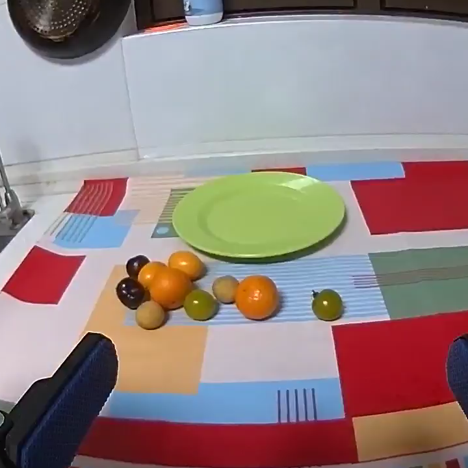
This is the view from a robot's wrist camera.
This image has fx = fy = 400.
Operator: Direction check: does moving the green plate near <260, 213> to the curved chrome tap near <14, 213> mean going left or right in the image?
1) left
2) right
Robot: 1
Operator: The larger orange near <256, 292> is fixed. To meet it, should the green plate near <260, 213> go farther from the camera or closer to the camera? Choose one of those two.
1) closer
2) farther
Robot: 1
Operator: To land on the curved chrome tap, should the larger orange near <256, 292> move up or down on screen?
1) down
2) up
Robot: 2
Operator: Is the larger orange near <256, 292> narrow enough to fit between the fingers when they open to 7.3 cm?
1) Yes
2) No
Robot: 1
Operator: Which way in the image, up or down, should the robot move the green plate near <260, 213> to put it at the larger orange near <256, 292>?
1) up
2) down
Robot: 2
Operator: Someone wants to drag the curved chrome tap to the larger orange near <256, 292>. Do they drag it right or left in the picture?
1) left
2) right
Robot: 2
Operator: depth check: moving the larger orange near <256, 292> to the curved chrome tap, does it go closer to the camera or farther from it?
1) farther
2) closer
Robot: 1
